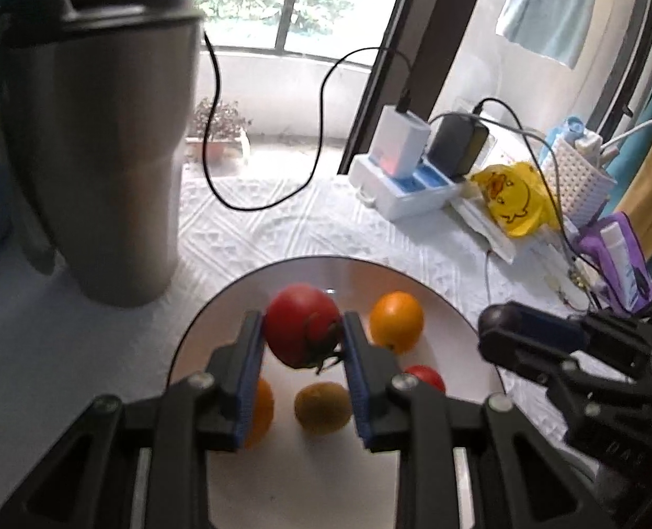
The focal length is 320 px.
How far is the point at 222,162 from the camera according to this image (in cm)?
138.4

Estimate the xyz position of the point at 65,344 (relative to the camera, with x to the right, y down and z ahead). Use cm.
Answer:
(-14.1, 4.8, 12.9)

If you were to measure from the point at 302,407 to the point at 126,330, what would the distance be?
0.344ft

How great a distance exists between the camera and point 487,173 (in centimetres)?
29.2

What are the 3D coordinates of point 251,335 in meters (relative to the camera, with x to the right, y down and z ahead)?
(-0.025, 0.024, 0.103)

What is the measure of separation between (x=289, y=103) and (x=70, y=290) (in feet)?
5.600

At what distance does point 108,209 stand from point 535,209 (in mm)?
348

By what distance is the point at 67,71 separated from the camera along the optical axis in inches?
2.31

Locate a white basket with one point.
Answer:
(579, 187)

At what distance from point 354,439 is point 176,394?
106mm

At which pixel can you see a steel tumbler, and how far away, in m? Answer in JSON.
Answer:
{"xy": [103, 155], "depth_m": 0.090}

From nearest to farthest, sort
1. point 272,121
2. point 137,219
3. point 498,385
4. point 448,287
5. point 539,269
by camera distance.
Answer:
point 137,219 → point 498,385 → point 448,287 → point 539,269 → point 272,121

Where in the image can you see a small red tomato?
(427,377)

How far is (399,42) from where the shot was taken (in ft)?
0.998

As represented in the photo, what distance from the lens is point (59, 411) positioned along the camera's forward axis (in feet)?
0.346

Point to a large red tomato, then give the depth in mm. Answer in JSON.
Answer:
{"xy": [299, 331], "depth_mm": 107}

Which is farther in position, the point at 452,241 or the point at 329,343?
the point at 452,241

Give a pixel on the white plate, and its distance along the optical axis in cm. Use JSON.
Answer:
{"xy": [302, 505], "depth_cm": 11.6}

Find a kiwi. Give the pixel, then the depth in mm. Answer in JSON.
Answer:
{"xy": [321, 407], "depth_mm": 129}

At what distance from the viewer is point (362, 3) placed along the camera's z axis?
4.574 feet

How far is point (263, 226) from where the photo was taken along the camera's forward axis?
0.237 meters

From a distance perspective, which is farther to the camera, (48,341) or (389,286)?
(389,286)

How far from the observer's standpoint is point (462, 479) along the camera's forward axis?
13.2cm
